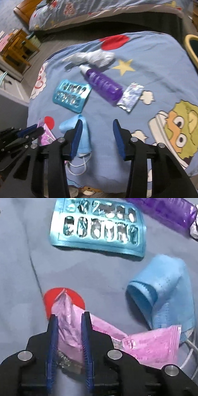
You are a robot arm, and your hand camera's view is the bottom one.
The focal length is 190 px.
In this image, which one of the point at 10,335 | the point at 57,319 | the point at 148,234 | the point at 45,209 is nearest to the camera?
the point at 57,319

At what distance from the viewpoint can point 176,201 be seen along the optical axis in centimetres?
18.0

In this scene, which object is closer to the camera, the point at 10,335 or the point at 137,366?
the point at 137,366

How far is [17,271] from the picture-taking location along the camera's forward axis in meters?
0.155

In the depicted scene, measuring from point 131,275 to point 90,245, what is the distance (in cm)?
4.9

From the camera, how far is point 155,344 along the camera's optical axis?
129 millimetres

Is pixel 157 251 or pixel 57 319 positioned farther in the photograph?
pixel 157 251

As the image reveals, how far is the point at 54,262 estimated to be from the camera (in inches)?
6.44

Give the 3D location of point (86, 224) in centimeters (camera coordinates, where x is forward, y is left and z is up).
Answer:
(17.3, 1.1, 7.1)

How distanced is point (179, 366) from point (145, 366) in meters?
0.109

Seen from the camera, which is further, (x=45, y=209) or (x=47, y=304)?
(x=45, y=209)

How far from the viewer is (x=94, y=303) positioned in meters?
0.165

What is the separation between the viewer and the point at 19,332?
14.6 cm

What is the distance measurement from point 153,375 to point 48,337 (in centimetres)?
5.5

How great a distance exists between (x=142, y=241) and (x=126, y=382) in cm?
15.0

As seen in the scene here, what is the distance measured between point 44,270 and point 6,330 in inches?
2.49

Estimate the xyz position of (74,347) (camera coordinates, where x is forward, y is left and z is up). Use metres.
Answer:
(0.119, 0.015, -0.033)

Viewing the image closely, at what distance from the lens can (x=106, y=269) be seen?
17.4 centimetres

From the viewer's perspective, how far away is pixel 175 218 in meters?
0.191

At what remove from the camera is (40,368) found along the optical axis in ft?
0.236

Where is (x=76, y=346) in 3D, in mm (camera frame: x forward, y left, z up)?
(119, 14, -33)

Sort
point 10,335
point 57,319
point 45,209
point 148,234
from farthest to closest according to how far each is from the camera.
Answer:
point 148,234, point 45,209, point 10,335, point 57,319

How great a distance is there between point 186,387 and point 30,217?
0.619ft
